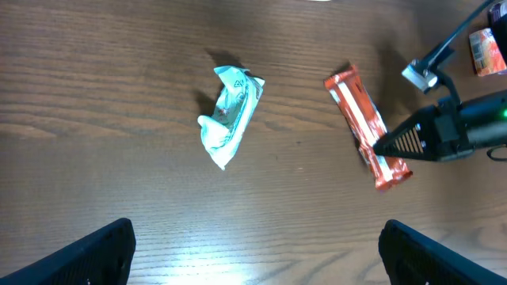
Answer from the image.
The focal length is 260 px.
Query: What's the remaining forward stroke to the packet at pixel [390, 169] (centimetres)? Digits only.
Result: 25.2
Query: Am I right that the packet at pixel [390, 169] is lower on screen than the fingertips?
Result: no
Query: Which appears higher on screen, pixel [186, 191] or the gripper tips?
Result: pixel [186, 191]
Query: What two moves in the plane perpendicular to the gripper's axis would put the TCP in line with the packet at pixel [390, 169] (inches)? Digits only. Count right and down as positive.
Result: 7.8, 5.1
